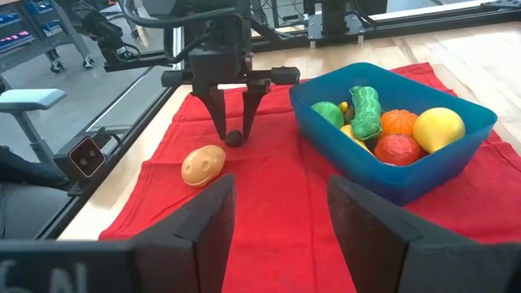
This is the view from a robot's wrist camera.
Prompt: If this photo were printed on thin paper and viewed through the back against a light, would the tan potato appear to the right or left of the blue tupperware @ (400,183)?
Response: right

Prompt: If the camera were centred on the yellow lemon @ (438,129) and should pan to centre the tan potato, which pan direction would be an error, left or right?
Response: right

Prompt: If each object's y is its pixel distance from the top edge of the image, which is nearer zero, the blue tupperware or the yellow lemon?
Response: the yellow lemon

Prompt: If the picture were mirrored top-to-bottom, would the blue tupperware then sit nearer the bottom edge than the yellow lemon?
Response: no

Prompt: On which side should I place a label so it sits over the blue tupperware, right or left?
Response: right

